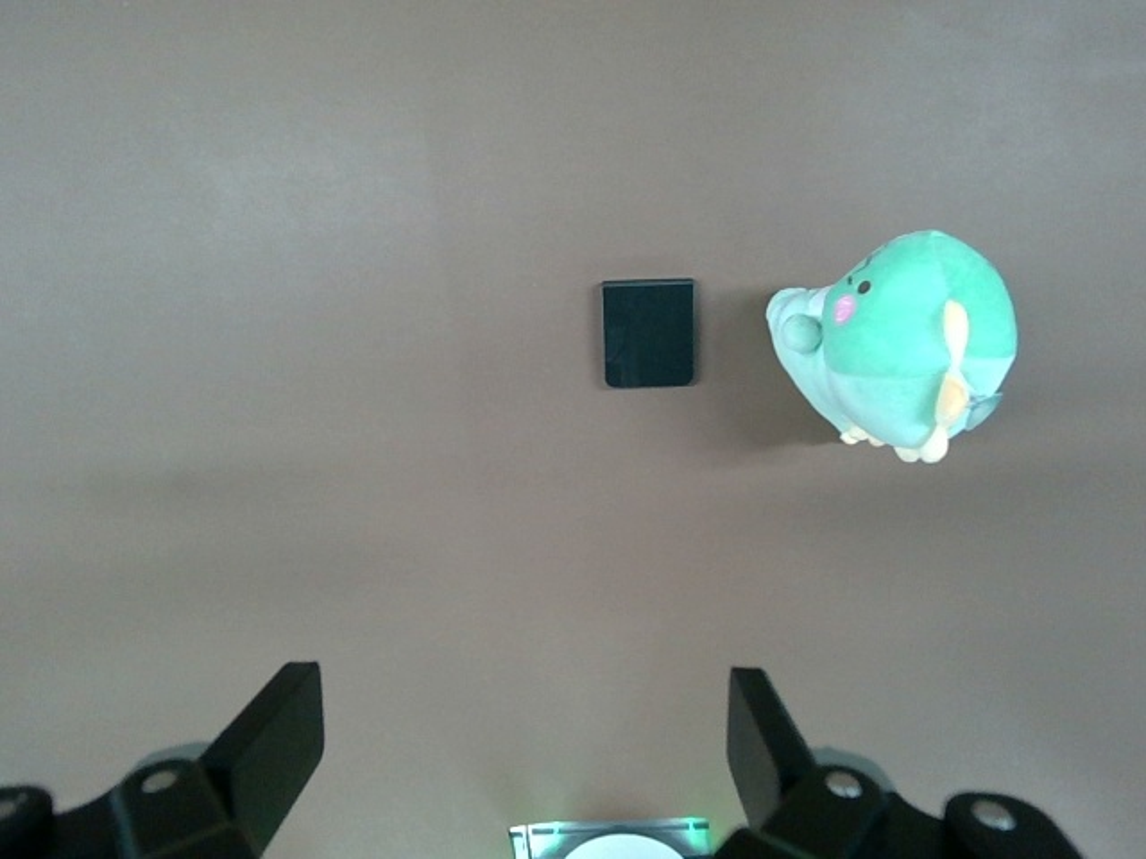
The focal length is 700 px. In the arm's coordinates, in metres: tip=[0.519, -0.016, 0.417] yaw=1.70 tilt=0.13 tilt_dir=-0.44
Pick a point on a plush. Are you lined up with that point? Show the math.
Plush: at (901, 349)
Where the gripper would land: (593, 392)
Offset right in the image: about 0.174 m
Offset up in the image: about 0.053 m
Image right, in the arm's axes = (cos(yaw), sin(yaw)) = (cos(1.70), sin(1.70)) = (-0.129, 0.992)
Image up, in the arm's axes = (-sin(yaw), cos(yaw)) = (-0.992, -0.129)
Move = offset right * image right + offset up * image up = 0.174 * (-0.129, 0.992) + 0.053 * (-0.992, -0.129) = (-0.075, 0.166) m
New position = tip + move = (0.519, -0.016) + (-0.075, 0.166) = (0.444, 0.150) m
Distance to move = sqrt((-0.075)^2 + 0.166^2) = 0.182 m
Lined up (within 0.02 m)? 0.182 >= 0.02, so no
